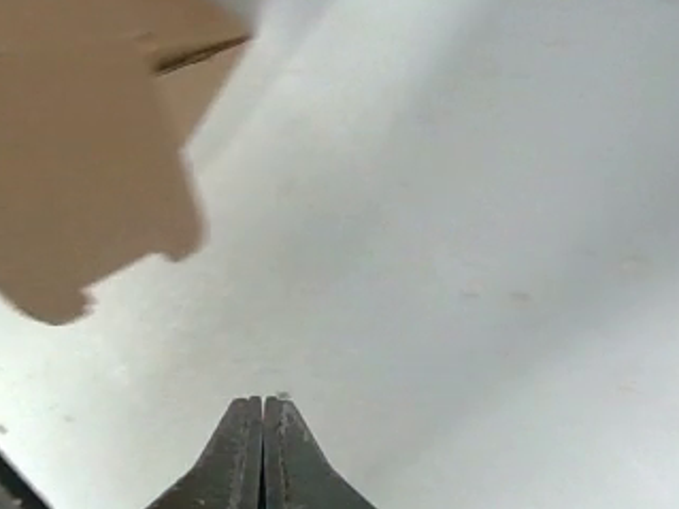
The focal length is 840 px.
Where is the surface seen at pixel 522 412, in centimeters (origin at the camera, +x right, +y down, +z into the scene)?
(5.3, 4.6, 24.8)

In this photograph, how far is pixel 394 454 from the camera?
273 mm

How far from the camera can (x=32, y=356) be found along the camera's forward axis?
0.330 meters

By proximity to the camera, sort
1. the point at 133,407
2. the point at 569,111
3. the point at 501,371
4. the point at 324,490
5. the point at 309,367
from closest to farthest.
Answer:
the point at 324,490, the point at 569,111, the point at 501,371, the point at 309,367, the point at 133,407

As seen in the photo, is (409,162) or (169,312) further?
(169,312)

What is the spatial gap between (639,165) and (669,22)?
0.033 m

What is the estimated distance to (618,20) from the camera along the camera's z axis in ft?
0.662

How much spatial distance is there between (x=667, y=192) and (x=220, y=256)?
13.4cm

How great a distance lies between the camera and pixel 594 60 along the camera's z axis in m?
0.207

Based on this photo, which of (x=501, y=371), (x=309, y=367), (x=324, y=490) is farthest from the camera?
(x=309, y=367)

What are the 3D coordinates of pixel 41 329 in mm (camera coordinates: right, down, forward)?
(-120, 29, 321)

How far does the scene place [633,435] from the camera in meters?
0.237

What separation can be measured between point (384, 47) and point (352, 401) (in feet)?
0.370

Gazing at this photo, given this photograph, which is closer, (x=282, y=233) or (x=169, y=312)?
(x=282, y=233)

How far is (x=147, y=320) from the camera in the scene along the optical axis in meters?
0.295

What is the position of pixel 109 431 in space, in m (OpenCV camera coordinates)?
(-0.095, 0.072, 0.328)

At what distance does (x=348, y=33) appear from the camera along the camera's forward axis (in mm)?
228

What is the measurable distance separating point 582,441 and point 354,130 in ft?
0.365

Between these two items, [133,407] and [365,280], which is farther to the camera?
[133,407]

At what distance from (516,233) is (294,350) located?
85 millimetres

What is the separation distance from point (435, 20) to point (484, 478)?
139 mm

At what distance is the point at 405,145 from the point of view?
0.762 feet

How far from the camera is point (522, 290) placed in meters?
0.234
